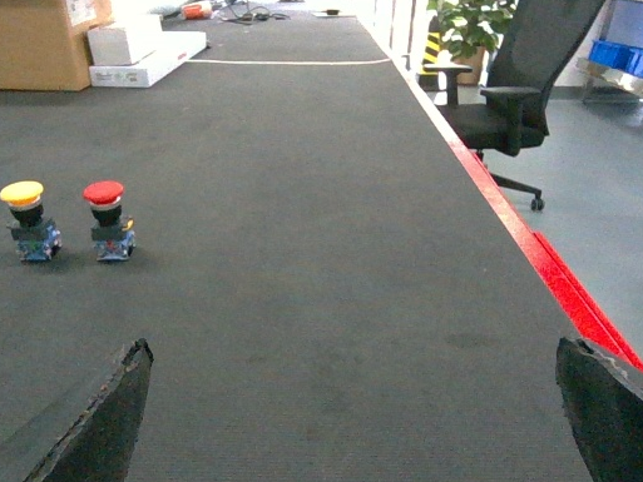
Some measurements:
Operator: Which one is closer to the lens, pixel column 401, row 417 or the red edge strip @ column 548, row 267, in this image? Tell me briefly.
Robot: Pixel column 401, row 417 is nearer.
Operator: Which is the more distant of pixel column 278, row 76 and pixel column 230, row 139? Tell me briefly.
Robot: Pixel column 278, row 76, it's more distant.
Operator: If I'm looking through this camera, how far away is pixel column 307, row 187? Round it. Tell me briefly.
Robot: Maybe 28 inches.
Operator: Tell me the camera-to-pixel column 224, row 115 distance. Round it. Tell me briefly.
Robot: Somewhere near 39 inches.
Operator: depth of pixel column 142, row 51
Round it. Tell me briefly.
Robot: Around 47 inches.
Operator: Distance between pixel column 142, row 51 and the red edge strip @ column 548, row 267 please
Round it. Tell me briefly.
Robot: Roughly 41 inches.
